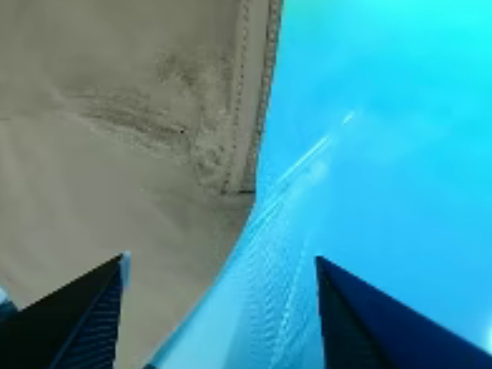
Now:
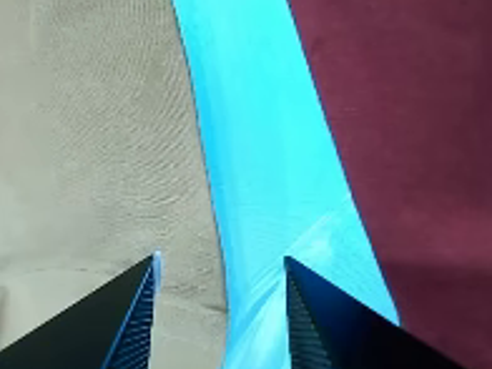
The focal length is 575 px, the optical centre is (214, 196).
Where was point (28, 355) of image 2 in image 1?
on the gripper
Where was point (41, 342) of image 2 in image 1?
on the gripper
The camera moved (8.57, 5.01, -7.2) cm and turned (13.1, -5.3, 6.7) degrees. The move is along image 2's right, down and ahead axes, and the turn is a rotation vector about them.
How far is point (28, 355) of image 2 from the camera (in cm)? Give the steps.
In image 1: it moves with the camera, so can't triangulate
Depth ≈ 14.0 cm
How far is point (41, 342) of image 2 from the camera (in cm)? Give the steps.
In image 1: it moves with the camera, so can't triangulate
Depth ≈ 14.6 cm
